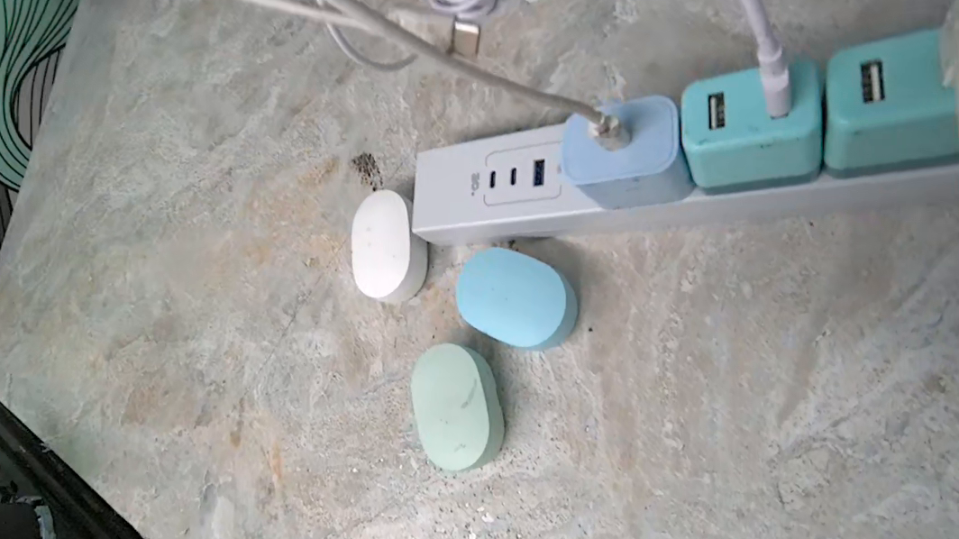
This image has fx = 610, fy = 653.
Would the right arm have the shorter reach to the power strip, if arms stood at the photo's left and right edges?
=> yes
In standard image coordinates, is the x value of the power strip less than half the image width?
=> no
